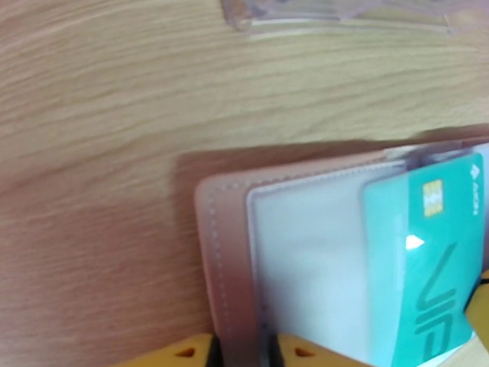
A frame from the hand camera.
- sideways alignment to the teal card at [444, 231]: Right: 6.8 centimeters.
- the teal card at [444, 231] along-axis offset from the fingertips: 2.0 centimeters.
- wrist image vertical delta from the gripper's centerline to the teal card at [444, 231]: Up: 2.5 centimeters.
